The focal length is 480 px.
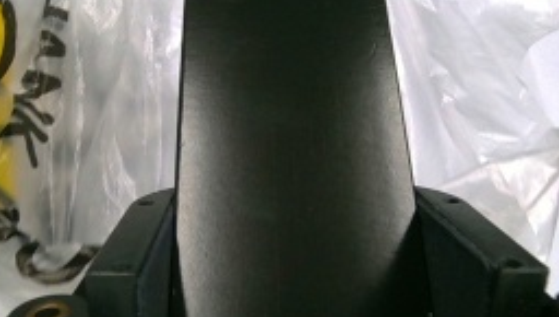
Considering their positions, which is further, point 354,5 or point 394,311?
point 354,5

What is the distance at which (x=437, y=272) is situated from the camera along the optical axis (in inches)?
3.23

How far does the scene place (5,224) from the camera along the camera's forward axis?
0.504 ft

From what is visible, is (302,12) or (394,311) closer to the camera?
(394,311)

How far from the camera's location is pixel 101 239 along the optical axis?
206 mm

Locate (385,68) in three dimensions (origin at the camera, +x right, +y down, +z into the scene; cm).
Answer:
(2.3, -1.9, 10.6)

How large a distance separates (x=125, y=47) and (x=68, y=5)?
0.032 m

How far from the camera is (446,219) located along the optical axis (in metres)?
0.083

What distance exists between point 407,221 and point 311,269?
0.068ft

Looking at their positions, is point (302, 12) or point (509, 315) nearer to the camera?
point (509, 315)

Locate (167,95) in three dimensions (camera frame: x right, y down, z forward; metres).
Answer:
(-0.060, -0.033, 0.251)

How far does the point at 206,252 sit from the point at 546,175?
0.532 ft

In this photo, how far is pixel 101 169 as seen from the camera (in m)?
0.219

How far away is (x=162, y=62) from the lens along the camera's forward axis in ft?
0.845

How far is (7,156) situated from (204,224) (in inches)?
5.64

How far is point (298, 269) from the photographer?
0.082 meters

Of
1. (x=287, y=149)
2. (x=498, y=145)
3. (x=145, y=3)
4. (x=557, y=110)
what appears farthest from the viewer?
(x=557, y=110)

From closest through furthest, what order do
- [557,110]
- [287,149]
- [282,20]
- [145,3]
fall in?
[287,149] → [282,20] → [145,3] → [557,110]

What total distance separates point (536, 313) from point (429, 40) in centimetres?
23.3

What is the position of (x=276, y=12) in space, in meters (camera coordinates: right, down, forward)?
(-0.001, -0.035, 0.118)

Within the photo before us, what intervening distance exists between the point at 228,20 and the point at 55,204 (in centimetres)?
13.7

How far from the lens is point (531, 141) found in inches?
9.16

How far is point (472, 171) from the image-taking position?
7.97 inches
